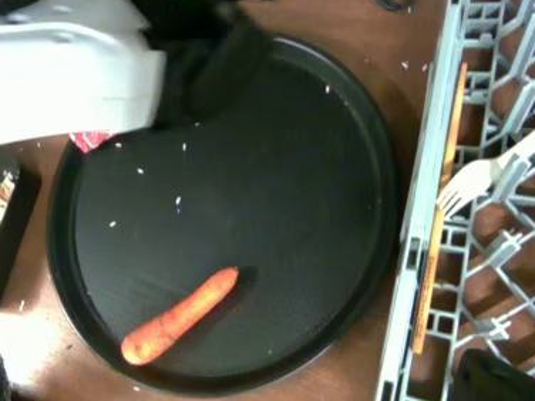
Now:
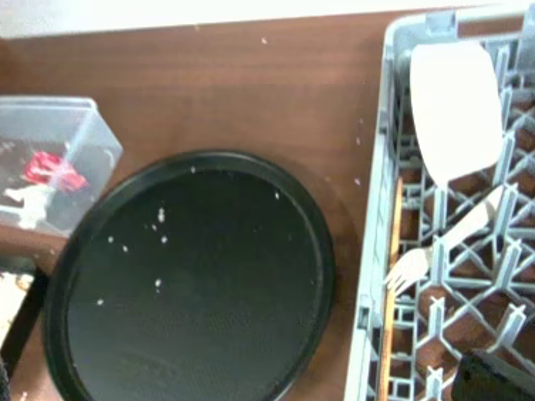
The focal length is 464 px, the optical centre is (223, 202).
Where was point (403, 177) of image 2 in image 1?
[468, 61]
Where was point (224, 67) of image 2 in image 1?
out of view
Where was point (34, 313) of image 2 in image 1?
[26, 216]
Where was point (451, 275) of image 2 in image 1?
[518, 191]
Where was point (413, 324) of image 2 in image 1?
[464, 250]
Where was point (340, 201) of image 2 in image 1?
[382, 90]
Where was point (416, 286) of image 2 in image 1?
[472, 204]
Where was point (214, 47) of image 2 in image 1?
out of view
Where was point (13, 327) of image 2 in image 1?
[1, 233]
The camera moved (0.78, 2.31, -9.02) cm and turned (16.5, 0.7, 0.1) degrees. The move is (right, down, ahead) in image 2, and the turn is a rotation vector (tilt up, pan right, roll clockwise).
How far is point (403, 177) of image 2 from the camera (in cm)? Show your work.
Match in image 1: (468, 61)
Lens distortion: small
Without the rotation = (468, 61) rotated by (-16.5, -0.7, -0.1) degrees = (450, 199)
Shift in x = 450 - 403 = 47 px
Pixels from centre = 450 - 223 = 227 px
Depth = (focal length · move right - pixels from centre · move ahead) / shift = (464 · 0.78 - 227 · (-9.02)) / 47 = (361.92 - (-2047.54)) / 47 = 2409.46 / 47 = 51.3 cm
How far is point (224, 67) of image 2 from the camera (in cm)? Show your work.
Match in image 1: out of view, so can't triangulate
Estimated depth ≈ 73.2 cm
